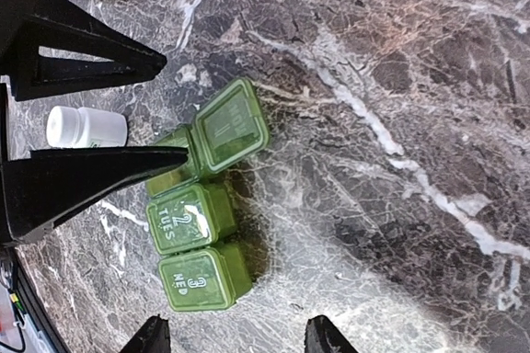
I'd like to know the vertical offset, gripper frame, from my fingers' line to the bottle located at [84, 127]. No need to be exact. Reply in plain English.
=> Estimate: 35 mm up.
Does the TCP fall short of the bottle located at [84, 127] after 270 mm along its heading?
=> No.
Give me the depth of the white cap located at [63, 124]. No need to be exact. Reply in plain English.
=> About 167 mm from the camera.
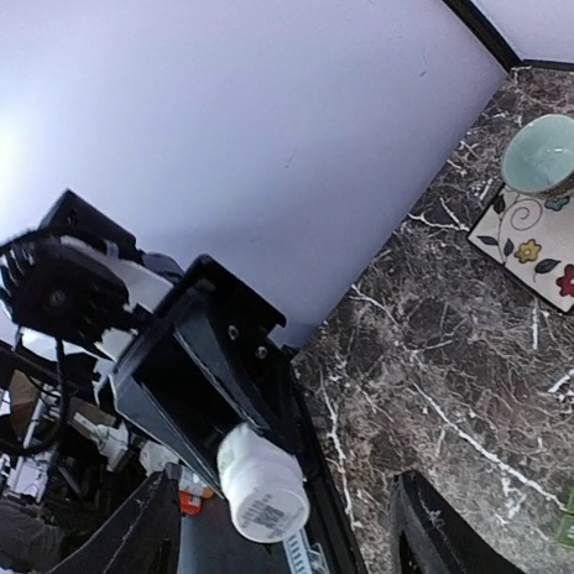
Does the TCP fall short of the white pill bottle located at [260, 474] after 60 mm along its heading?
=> No.
